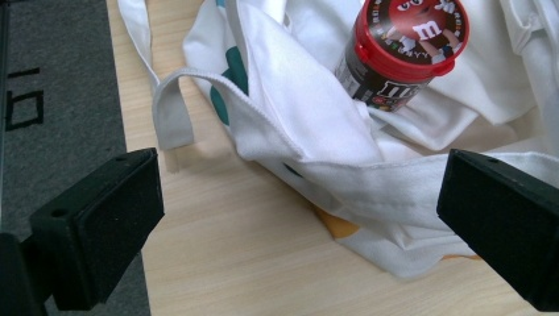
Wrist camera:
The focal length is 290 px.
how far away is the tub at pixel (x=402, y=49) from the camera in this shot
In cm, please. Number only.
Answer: 16.2
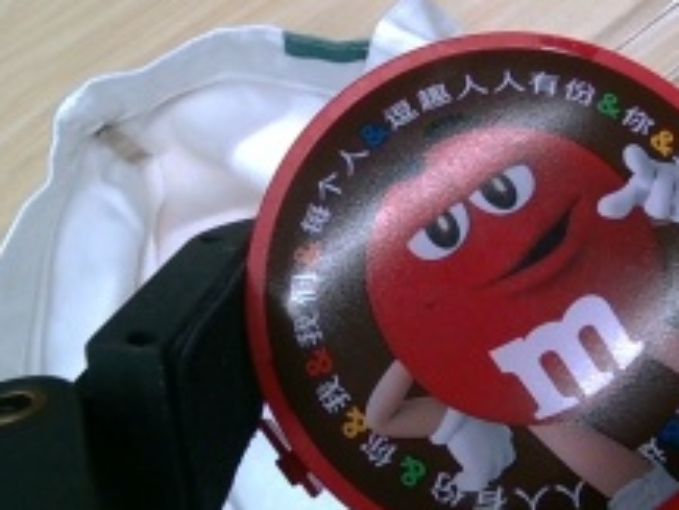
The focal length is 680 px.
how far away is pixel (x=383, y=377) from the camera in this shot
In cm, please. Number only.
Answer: 8.3
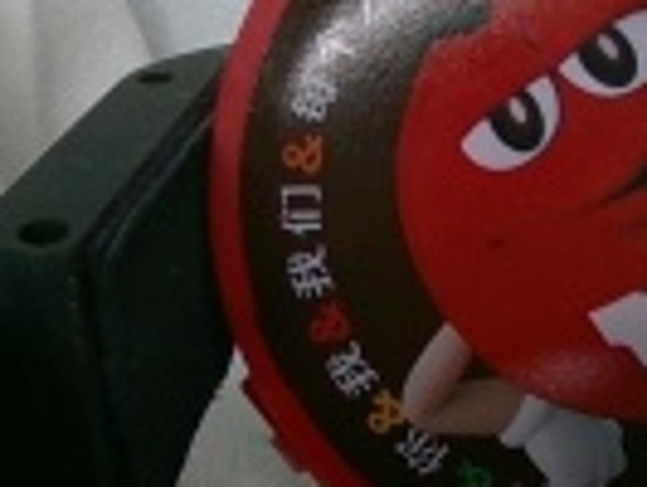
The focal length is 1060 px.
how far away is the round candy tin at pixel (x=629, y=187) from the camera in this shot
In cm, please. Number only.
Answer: 7.4
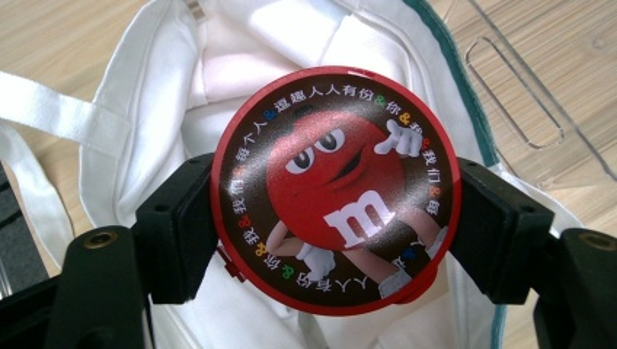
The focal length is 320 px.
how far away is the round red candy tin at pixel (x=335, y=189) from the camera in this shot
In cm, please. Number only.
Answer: 8.4
